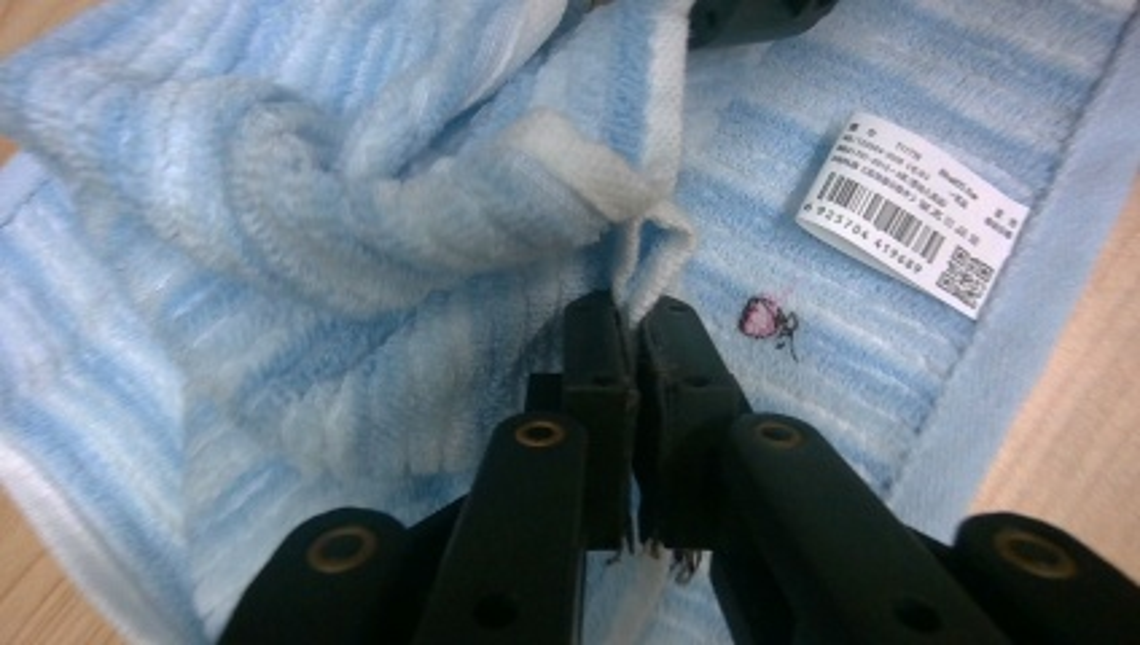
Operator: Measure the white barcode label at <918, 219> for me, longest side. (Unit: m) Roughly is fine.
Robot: Around 0.04 m, longest side.
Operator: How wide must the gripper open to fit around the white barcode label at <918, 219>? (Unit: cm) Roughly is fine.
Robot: Somewhere near 3 cm.
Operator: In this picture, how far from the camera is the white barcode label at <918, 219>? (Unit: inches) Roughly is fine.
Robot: The depth is 4 in.
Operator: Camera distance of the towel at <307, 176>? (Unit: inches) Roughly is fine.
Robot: 4 in, roughly.
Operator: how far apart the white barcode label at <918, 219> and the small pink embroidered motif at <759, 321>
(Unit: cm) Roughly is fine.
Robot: 3 cm
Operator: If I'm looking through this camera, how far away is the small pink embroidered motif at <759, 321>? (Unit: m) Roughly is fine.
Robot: Maybe 0.12 m.
